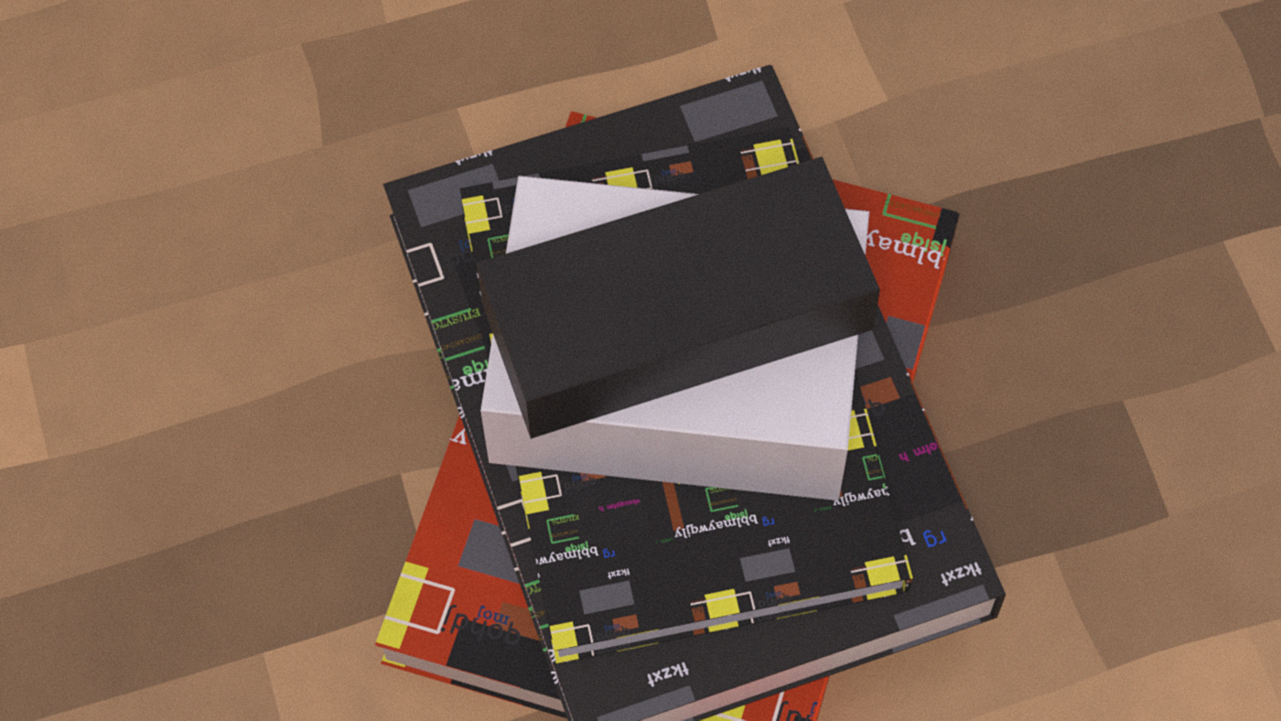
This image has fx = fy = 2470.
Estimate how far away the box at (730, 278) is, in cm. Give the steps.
Physical size ≈ 13.1 cm
Opposite edges: (499, 352), (857, 238)
Size in pixels = √((857 - 499)² + (352 - 238)²) = 376 px
Depth = focal length × physical size / size in pixels = 2470 × 13.1 / 376 = 86.1 cm
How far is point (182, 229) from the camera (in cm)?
103.7
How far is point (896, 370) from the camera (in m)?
0.952
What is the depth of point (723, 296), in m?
0.855
